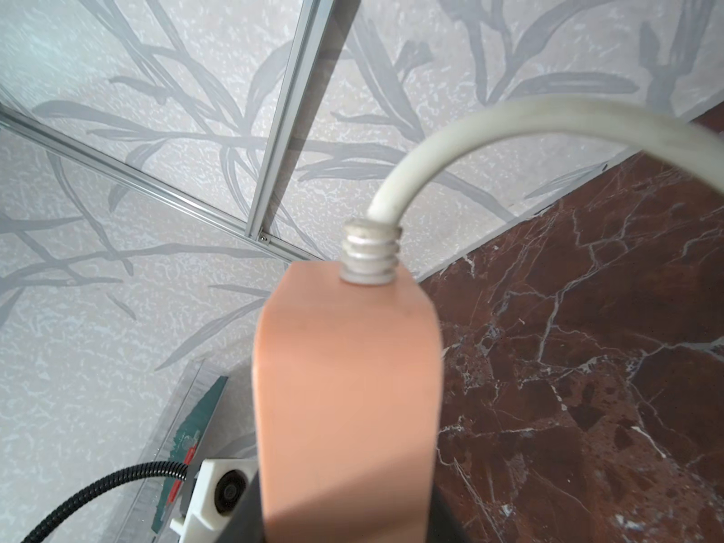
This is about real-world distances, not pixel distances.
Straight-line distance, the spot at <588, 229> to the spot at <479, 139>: 40.8 centimeters.
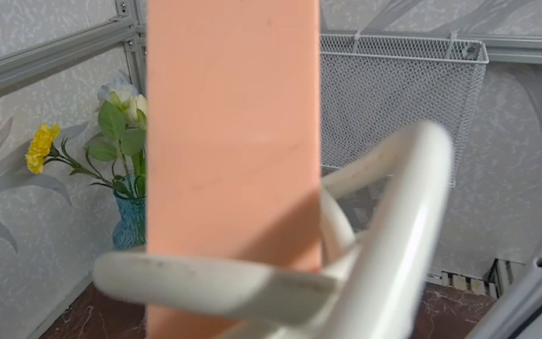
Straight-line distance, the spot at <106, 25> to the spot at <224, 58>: 73.2 centimeters.
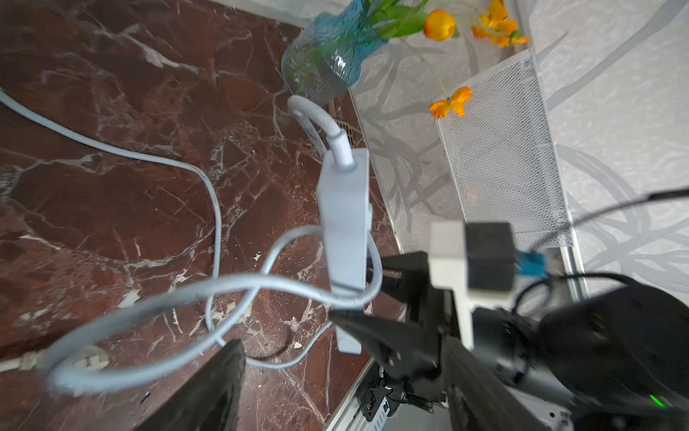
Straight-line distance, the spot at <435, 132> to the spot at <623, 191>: 38.6 centimeters.
